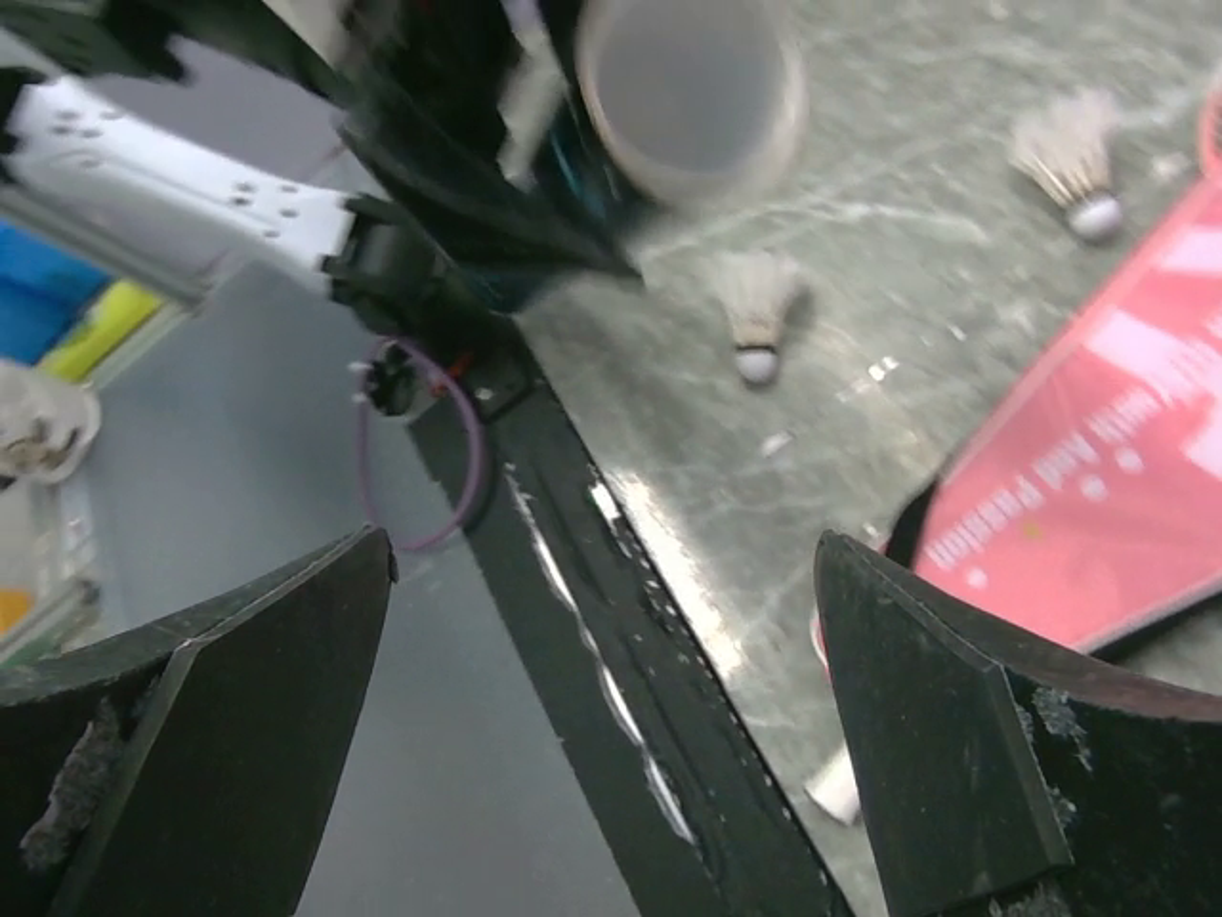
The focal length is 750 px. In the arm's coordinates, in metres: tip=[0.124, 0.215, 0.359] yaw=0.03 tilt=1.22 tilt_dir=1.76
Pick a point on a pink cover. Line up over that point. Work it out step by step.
Pink cover: at (1075, 516)
Where the gripper would land: (852, 649)
Error right in the image: about 0.126 m
Error up in the image: about 0.064 m
Image right, in the arm's axes = (cos(yaw), sin(yaw)) = (cos(0.03), sin(0.03)) = (1.000, 0.030)
Image up, in the arm's axes = (-sin(yaw), cos(yaw)) = (-0.030, 1.000)
Move = error right * image right + error up * image up = 0.126 * (1.000, 0.030) + 0.064 * (-0.030, 1.000) = (0.124, 0.068) m
New position = tip + move = (0.124, 0.215) + (0.124, 0.068) = (0.248, 0.283) m
Length of the move = sqrt(0.124^2 + 0.068^2) = 0.141 m
Lined up already (within 0.02 m)? 0.141 >= 0.02, so no
